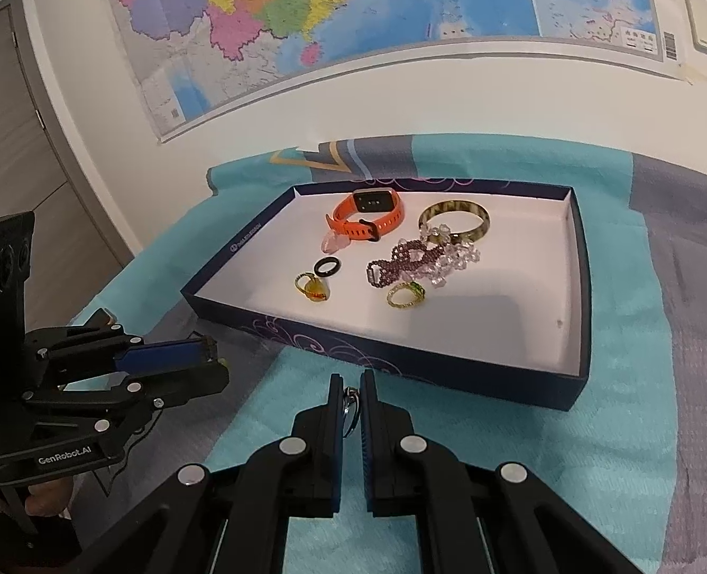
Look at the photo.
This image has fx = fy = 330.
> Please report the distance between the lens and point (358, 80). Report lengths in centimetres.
It's 34.2 cm away.
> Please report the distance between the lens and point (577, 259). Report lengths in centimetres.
It's 18.1 cm away.
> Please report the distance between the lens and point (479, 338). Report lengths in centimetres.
It's 17.7 cm away.
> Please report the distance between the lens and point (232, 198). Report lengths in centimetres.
It's 51.3 cm away.
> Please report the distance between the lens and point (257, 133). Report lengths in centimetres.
It's 48.3 cm away.
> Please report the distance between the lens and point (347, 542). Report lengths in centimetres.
It's 11.3 cm away.
